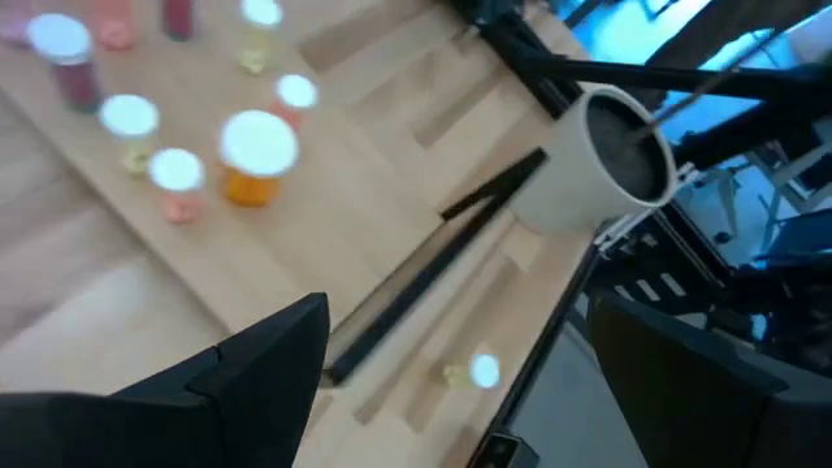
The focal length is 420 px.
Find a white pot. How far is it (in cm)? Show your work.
Position in the image: (570, 196)
Opposite edges: (567, 111), (604, 219)
Size in pixels = √((604 − 567)² + (219 − 111)²) = 114 px
Physical size ≈ 11.5 cm
Depth = focal length × physical size / size in pixels = 420 × 11.5 / 114 = 42.4 cm
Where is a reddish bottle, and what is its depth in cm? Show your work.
Position in the image: (59, 34)
Opposite edges: (52, 72), (92, 47)
Size in pixels = √((92 − 52)² + (72 − 47)²) = 47 px
Physical size ≈ 2.8 cm
Depth = focal length × physical size / size in pixels = 420 × 2.8 / 47 = 25.0 cm
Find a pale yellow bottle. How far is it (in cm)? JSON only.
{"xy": [252, 57], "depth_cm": 33.6}
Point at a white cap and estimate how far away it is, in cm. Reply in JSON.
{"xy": [258, 141], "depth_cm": 26.0}
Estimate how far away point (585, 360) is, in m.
1.542
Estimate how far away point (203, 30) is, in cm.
33.4
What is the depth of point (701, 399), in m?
0.069
